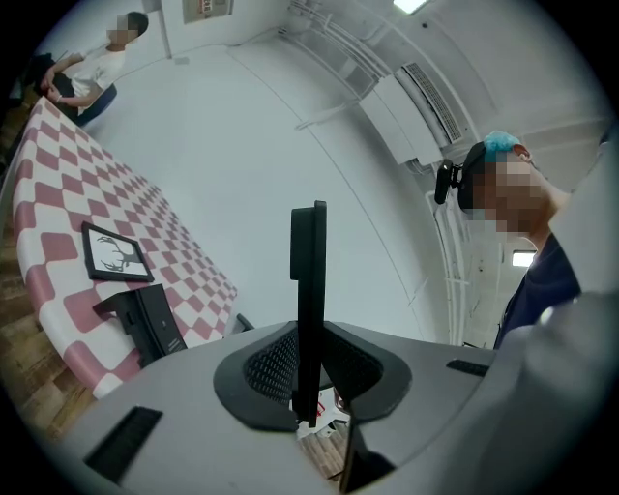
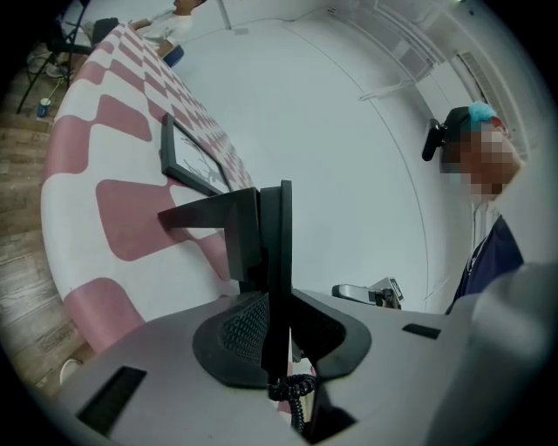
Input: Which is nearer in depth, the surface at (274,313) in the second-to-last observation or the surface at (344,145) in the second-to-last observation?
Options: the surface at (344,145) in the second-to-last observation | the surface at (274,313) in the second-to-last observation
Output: the surface at (274,313) in the second-to-last observation
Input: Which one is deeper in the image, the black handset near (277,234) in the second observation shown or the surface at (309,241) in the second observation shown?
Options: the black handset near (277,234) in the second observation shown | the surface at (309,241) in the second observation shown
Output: the surface at (309,241) in the second observation shown
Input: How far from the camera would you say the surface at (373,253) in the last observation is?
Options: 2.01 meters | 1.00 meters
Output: 1.00 meters
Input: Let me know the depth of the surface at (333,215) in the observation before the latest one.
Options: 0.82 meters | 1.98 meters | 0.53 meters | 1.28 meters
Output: 1.28 meters
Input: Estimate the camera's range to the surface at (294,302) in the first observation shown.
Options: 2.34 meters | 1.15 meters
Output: 1.15 meters
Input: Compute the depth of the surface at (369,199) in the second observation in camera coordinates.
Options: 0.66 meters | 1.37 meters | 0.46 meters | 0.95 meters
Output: 0.95 meters
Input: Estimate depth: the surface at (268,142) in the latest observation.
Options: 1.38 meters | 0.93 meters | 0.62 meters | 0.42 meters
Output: 0.93 meters
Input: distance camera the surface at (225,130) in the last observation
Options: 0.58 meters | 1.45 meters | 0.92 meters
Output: 0.92 meters
